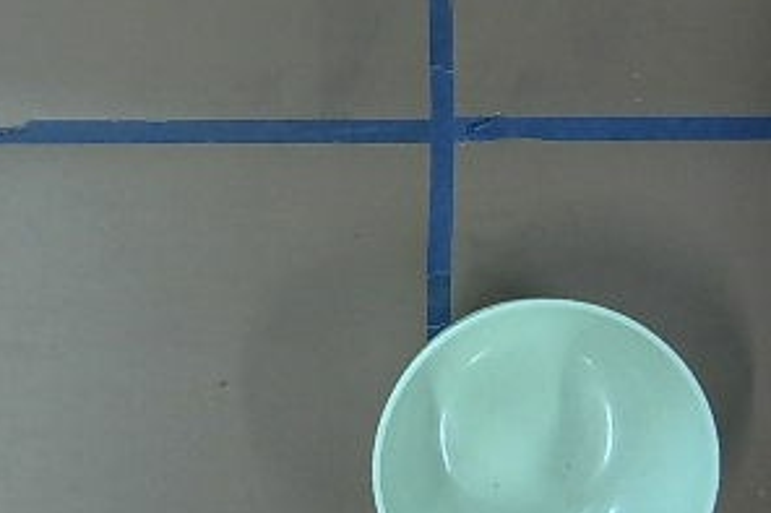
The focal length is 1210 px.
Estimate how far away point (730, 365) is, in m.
0.525
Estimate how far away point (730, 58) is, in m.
0.512
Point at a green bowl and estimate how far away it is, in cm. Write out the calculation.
Position in the image: (548, 436)
Endpoints: (373, 468), (717, 468)
Size in the image = 717 - 373 = 344 px
Physical size ≈ 13.5 cm
Distance = focal length · physical size / size in the image = 1210 · 13.5 / 344 = 47.5 cm
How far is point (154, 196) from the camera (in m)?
0.517
